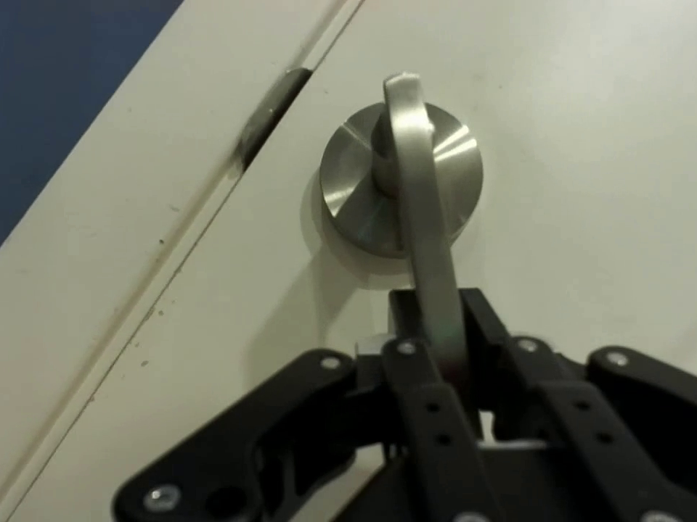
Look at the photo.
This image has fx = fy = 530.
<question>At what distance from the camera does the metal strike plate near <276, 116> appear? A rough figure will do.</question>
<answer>25 cm.</answer>
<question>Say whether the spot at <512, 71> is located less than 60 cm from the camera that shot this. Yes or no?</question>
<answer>Yes.</answer>
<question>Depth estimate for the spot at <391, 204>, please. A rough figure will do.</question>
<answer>22 cm.</answer>
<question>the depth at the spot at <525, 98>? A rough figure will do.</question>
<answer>24 cm.</answer>
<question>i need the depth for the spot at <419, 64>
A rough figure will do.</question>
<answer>25 cm.</answer>
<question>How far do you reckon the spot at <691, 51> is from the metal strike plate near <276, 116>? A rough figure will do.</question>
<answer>19 cm.</answer>
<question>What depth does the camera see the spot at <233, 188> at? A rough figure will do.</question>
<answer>25 cm.</answer>
